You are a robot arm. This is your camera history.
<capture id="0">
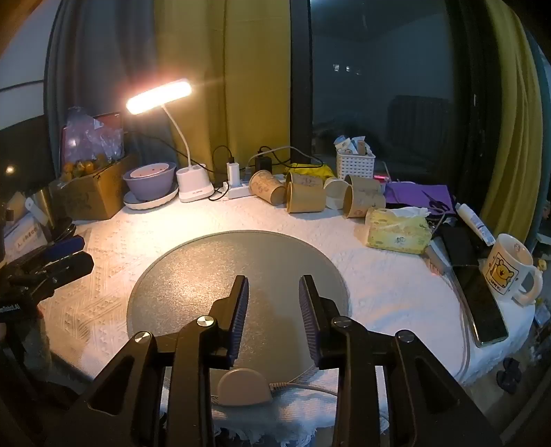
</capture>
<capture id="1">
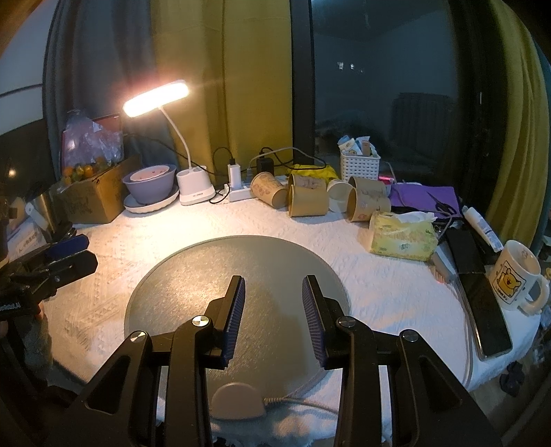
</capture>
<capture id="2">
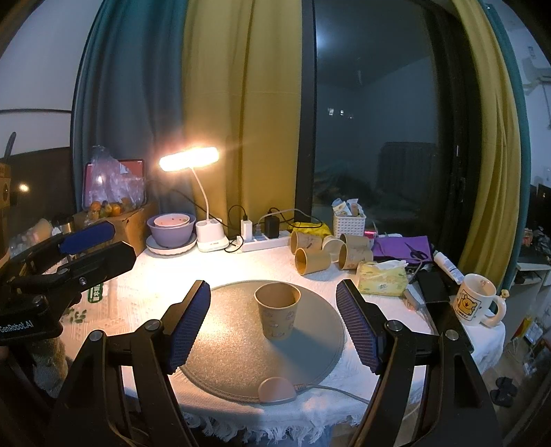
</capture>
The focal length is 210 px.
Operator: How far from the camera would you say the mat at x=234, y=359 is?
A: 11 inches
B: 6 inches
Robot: A
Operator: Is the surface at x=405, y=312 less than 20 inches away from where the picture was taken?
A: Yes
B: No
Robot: A
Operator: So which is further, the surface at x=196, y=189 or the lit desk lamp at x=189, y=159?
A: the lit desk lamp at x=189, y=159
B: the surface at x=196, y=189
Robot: B
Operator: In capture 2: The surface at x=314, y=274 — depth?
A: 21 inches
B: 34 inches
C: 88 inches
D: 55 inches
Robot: A
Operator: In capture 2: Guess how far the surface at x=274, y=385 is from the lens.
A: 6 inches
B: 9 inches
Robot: B
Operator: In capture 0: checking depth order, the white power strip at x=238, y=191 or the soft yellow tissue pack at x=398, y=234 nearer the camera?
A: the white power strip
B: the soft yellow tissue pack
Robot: B
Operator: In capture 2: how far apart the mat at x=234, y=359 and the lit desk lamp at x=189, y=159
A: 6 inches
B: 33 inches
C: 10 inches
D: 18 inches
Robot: D
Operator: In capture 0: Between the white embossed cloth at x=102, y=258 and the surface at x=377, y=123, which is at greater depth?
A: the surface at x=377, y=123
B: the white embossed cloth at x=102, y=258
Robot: A
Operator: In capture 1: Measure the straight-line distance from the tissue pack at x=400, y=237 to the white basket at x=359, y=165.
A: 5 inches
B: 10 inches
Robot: B
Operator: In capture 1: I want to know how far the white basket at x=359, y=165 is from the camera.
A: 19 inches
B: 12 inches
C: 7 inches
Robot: A
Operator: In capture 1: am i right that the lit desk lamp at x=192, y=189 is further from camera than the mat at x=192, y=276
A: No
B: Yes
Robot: B
